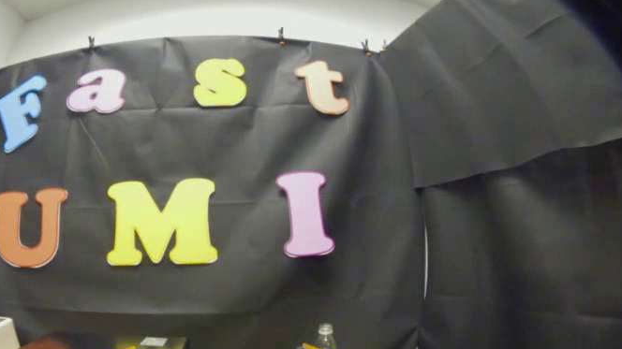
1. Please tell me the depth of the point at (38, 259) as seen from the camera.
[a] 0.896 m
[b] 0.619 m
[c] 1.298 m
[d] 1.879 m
[b]
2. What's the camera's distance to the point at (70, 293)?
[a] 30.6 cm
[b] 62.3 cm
[b]
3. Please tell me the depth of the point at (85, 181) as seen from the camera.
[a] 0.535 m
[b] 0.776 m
[b]
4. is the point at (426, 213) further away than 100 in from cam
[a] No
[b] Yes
[a]
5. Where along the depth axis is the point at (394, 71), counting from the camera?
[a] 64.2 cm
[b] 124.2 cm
[b]
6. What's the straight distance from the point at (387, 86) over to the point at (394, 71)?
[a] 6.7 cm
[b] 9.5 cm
[b]
